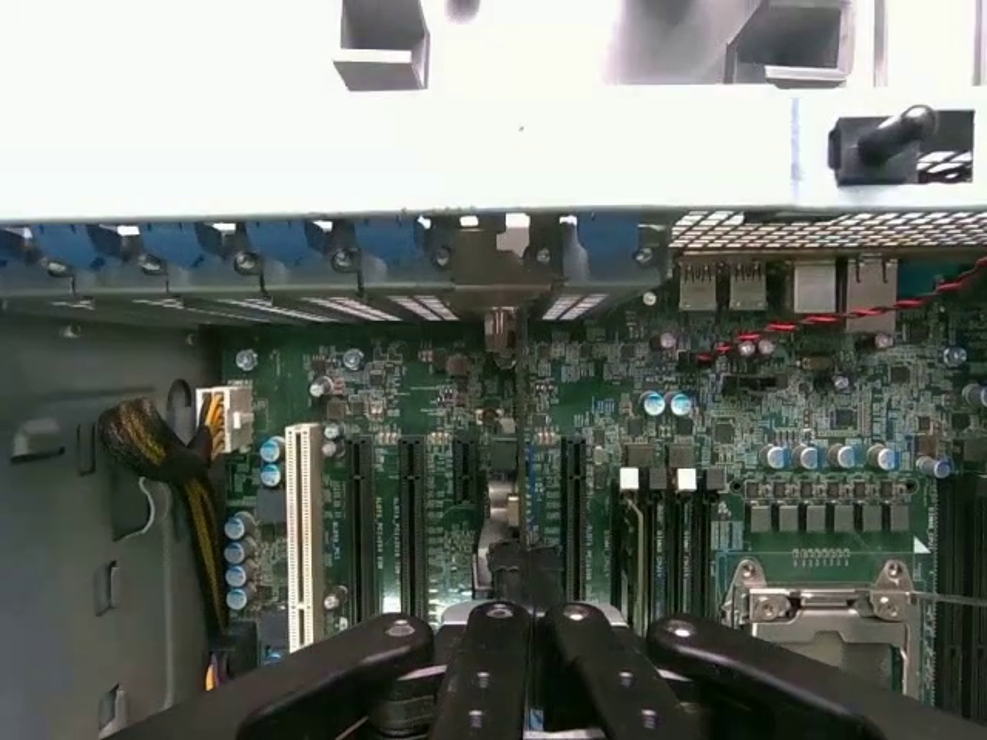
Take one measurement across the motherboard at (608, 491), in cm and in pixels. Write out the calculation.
Physical size ≈ 27.2 cm
Edges: (228, 479), (938, 502)
Apparent size = √((938 - 228)² + (502 - 479)²) = 710 px
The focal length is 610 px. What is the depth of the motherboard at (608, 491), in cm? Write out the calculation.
Distance = focal length × physical size / apparent size = 610 × 27.2 / 710 = 23.4 cm
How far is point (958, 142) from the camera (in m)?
0.08
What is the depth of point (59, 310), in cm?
14.6
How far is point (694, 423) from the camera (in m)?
0.23
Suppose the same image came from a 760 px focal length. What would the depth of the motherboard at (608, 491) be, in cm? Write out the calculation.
Distance = focal length × physical size / apparent size = 760 × 27.2 / 710 = 29.1 cm
